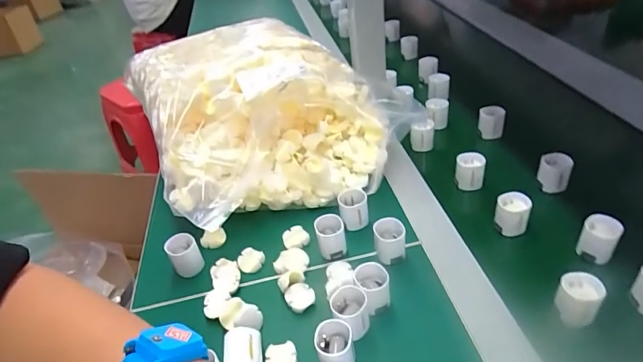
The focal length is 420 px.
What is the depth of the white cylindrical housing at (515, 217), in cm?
43.3
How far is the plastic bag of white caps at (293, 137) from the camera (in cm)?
54.0
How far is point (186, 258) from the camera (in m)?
0.412
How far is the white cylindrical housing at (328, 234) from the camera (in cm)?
42.3
